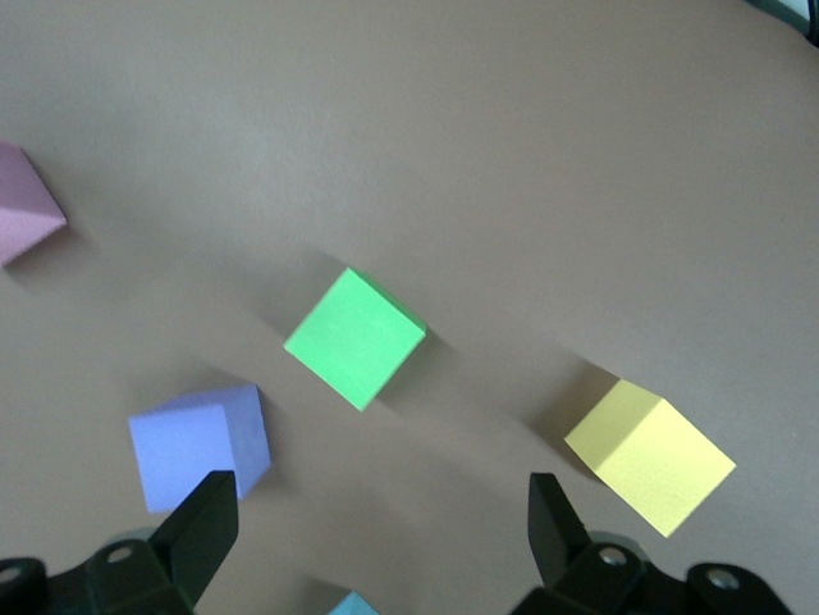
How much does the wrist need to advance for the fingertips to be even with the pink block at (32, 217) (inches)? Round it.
Something like 7 inches.
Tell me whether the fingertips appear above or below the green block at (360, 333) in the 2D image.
In the 2D image, the fingertips are below the green block at (360, 333).
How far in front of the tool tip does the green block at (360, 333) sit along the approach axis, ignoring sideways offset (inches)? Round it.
5 inches or so.
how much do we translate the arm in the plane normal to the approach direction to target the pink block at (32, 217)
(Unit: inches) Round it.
Adjust 9 inches left and 4 inches up.
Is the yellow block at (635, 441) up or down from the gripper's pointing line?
In the tool frame, pointing straight at the yellow block at (635, 441) requires the gripper to move down.
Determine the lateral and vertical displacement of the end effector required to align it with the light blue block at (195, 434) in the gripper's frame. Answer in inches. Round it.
It's 5 inches left and 1 inch down in the gripper's frame.
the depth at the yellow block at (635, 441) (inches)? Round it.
Looks like 11 inches.
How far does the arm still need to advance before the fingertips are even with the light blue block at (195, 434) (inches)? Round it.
5 inches more.
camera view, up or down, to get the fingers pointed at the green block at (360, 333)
In the picture, up.
